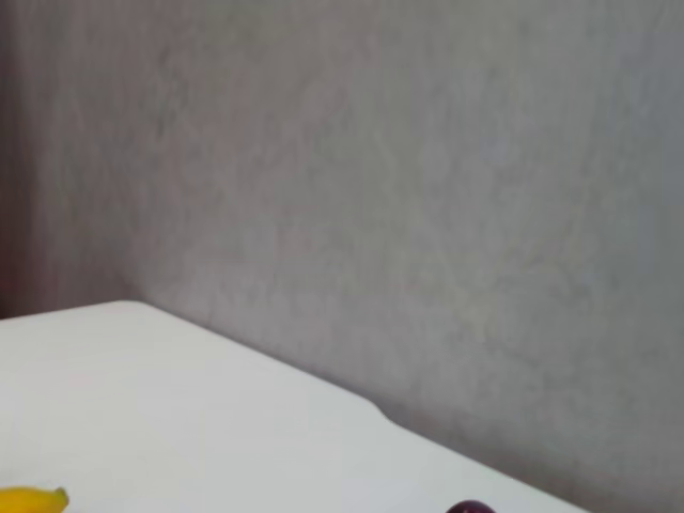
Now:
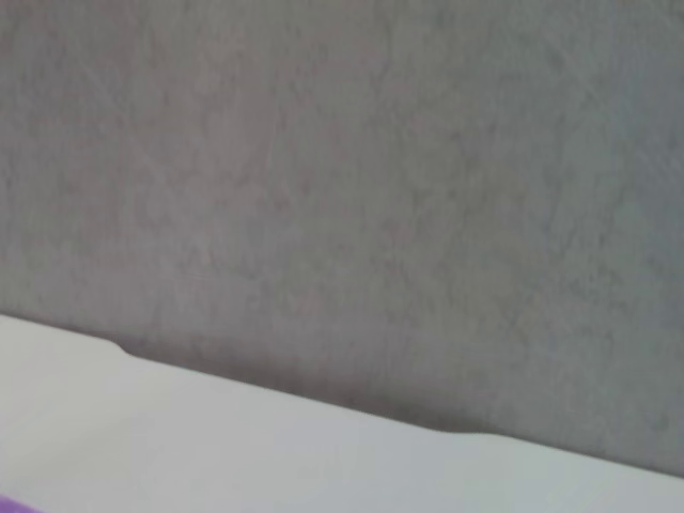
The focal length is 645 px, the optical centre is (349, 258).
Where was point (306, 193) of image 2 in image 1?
[611, 284]
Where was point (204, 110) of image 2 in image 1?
[497, 183]
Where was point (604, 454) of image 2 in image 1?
out of view
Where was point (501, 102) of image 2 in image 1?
out of view
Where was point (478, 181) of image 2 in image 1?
out of view
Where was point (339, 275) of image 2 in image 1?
[642, 380]
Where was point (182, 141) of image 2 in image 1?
[467, 212]
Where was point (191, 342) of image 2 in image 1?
[453, 419]
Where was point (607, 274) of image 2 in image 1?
out of view
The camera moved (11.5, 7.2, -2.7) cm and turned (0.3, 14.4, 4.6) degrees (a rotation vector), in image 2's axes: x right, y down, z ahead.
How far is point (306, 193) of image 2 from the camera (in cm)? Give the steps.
Match in image 1: (611, 284)
Lens distortion: small
With the camera's turn undone = (611, 284) rotated by (-0.3, -14.4, -4.6) degrees = (438, 272)
Disparity in x = 438 - 306 = 132 px
Pixels from centre = 438 - 349 = 89 px
Depth = (focal length · move right - pixels from centre · move ahead) / disparity = (645 · 11.5 - 89 · (-2.7)) / 132 = (7417.5 - (-240.3)) / 132 = 7657.8 / 132 = 58.0 cm
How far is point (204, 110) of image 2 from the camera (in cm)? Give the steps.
Match in image 1: (497, 183)
Lens distortion: small
With the camera's turn undone = (497, 183) rotated by (-0.3, -14.4, -4.6) degrees = (326, 183)
Disparity in x = 326 - 204 = 122 px
Pixels from centre = 326 - 349 = -23 px
Depth = (focal length · move right - pixels from centre · move ahead) / disparity = (645 · 11.5 - (-23) · (-2.7)) / 122 = (7417.5 - 62.1) / 122 = 7355.4 / 122 = 60.3 cm
